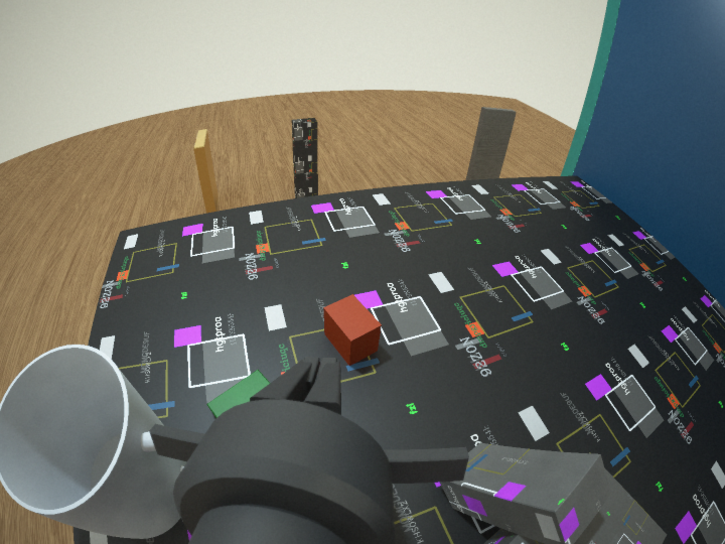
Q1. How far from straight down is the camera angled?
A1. Approximately 48 degrees.

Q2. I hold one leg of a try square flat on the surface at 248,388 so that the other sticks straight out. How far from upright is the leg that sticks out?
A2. Approximately 0 degrees.

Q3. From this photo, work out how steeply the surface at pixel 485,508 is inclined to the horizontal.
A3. Approximately 90 degrees.

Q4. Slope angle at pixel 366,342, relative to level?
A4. Approximately 90 degrees.

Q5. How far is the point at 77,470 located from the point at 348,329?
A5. Approximately 9.2 in.

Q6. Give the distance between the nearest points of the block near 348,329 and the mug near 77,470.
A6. Approximately 4.9 in.

